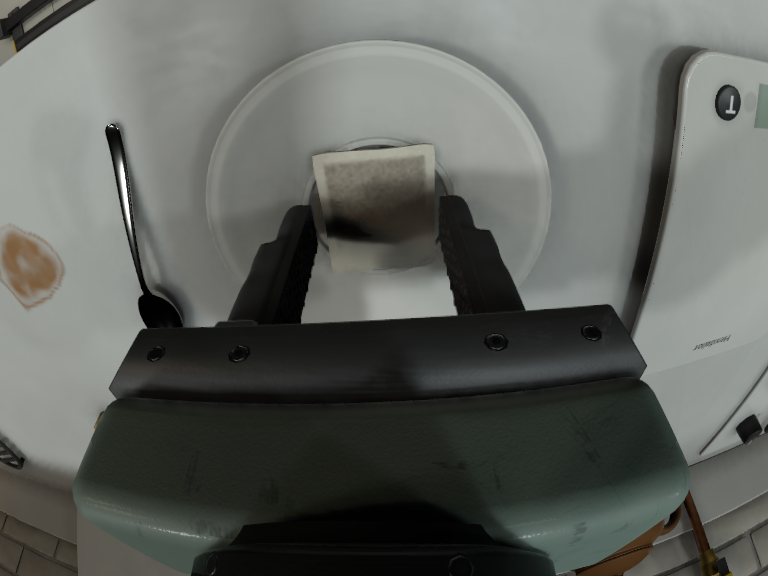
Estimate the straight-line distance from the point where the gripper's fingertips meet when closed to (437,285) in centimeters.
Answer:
5.0

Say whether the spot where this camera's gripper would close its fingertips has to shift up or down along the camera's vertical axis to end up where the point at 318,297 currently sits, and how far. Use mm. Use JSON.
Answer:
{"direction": "down", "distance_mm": 33}

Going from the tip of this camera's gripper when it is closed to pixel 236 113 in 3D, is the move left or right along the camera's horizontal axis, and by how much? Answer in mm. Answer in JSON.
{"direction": "left", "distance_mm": 52}

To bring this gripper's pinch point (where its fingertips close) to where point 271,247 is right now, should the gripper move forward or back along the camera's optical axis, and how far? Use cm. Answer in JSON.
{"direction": "back", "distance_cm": 3.2}

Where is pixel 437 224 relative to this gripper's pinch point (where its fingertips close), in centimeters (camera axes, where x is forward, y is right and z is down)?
(1.4, 2.8, -0.1)

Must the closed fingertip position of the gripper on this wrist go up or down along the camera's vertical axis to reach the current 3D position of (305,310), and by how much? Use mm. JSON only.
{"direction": "down", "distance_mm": 40}

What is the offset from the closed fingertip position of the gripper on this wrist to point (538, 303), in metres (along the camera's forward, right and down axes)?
(0.053, 0.093, 0.037)

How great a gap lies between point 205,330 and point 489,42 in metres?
0.143

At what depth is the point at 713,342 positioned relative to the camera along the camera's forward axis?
218 millimetres

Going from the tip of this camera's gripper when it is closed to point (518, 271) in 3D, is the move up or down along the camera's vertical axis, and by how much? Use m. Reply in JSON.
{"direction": "down", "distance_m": 0.021}

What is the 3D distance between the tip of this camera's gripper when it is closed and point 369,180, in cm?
1.7

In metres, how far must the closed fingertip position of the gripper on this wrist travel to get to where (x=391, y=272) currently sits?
0.036

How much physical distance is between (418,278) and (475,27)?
118mm

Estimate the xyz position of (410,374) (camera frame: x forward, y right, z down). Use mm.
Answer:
(67, 5, 15)

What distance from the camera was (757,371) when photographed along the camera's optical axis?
0.931ft

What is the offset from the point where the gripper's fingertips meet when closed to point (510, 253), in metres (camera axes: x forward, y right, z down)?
(0.012, 0.061, 0.012)

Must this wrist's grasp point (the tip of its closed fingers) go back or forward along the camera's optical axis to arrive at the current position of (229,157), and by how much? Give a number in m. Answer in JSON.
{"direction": "back", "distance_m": 0.021}

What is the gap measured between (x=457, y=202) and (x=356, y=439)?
11.1 centimetres

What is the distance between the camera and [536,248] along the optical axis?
0.550 ft

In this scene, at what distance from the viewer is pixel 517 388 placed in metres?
0.064
